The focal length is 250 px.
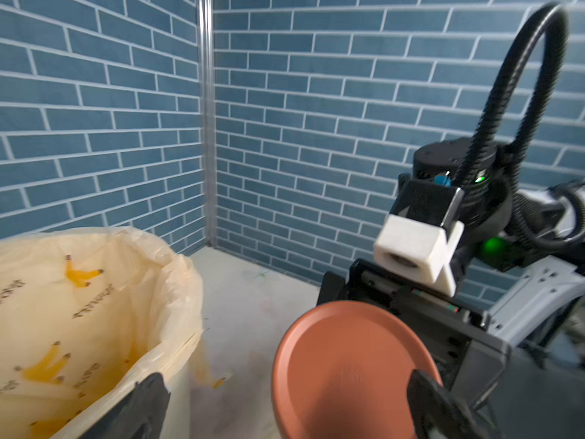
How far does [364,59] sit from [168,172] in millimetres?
602

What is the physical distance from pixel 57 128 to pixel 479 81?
86.6cm

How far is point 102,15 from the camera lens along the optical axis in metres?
0.510

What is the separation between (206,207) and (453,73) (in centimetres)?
80.8

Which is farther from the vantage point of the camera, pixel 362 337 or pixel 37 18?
pixel 37 18

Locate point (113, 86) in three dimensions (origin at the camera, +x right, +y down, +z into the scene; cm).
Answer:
(-39.7, -27.3, 55.0)

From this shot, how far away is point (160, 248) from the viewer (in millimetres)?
289

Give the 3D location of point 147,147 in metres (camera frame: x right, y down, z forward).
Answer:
(-0.386, -0.176, 0.655)

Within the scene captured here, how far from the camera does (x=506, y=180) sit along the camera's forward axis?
19.4 centimetres

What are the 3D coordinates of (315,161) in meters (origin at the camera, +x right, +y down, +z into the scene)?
(0.066, -0.156, 0.741)

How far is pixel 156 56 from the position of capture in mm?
632

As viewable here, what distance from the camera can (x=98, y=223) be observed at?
57.0 cm

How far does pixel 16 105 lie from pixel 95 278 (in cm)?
33.5

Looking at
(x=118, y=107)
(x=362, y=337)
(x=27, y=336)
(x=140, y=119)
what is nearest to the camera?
(x=362, y=337)

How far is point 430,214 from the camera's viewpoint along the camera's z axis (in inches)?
5.11

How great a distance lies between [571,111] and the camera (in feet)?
1.705

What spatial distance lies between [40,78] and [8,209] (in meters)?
0.222

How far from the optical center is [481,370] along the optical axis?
150 mm

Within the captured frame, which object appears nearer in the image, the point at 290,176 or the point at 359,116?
the point at 359,116

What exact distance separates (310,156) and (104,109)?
20.06 inches

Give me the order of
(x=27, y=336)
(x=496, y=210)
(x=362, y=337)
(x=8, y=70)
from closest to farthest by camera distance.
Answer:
1. (x=362, y=337)
2. (x=496, y=210)
3. (x=27, y=336)
4. (x=8, y=70)

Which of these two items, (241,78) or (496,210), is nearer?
(496,210)

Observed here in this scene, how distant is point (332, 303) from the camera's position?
5.78 inches
